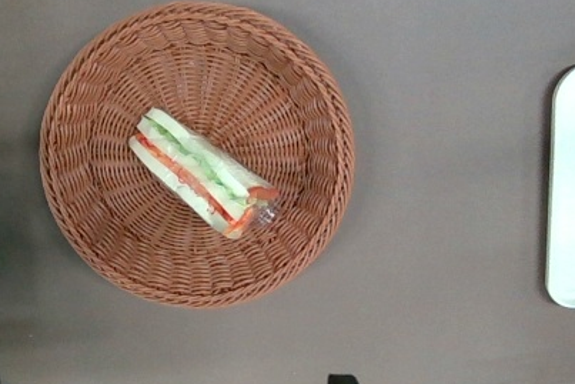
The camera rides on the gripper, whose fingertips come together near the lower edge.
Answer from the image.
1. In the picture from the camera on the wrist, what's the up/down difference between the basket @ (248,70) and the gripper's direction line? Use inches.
4.7 up
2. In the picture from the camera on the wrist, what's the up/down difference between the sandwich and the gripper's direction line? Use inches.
1.0 up
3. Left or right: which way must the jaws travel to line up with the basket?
right
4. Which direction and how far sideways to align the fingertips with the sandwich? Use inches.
0.3 right
